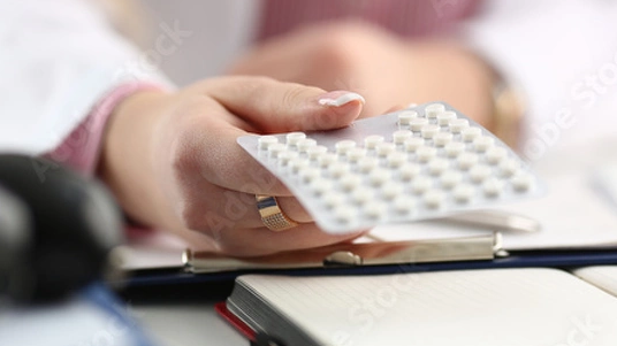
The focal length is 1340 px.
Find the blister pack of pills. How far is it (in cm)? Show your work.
Pixel: (395, 169)
Endpoints: (252, 155), (528, 169)
Size in the image = √((528 - 252)² + (169 - 155)²) = 276 px
Physical size ≈ 9.3 cm
Depth = focal length × physical size / size in the image = 1340 × 9.3 / 276 = 45.2 cm
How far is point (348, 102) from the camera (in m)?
0.47
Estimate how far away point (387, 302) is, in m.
0.46
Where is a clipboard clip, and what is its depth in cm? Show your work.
Pixel: (356, 254)
Endpoints: (185, 266), (501, 245)
Size in the image = √((501 - 185)² + (266 - 245)²) = 317 px
Physical size ≈ 12.0 cm
Depth = focal length × physical size / size in the image = 1340 × 12.0 / 317 = 50.7 cm
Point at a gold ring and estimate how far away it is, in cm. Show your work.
Pixel: (273, 214)
Endpoints: (256, 195), (288, 229)
Size in the image = √((288 - 256)² + (229 - 195)²) = 47 px
Physical size ≈ 1.7 cm
Depth = focal length × physical size / size in the image = 1340 × 1.7 / 47 = 48.5 cm
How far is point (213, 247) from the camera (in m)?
0.52
